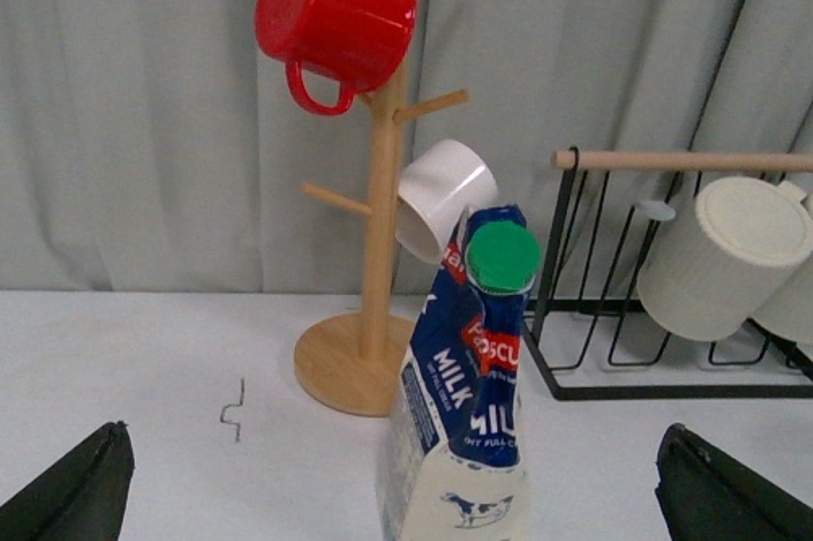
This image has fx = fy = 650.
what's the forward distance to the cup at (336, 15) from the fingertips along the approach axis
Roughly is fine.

About 0.30 m along the axis.

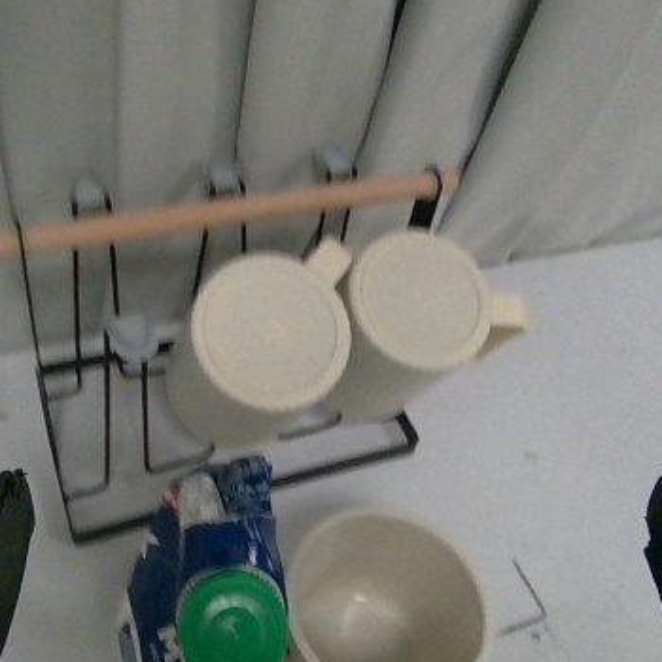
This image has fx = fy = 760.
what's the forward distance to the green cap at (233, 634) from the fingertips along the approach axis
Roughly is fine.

About 0.06 m along the axis.

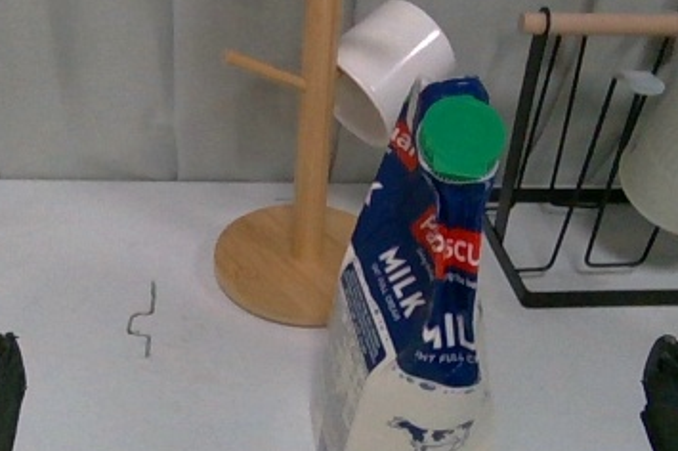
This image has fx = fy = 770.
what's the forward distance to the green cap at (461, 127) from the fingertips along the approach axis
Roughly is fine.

About 0.18 m along the axis.

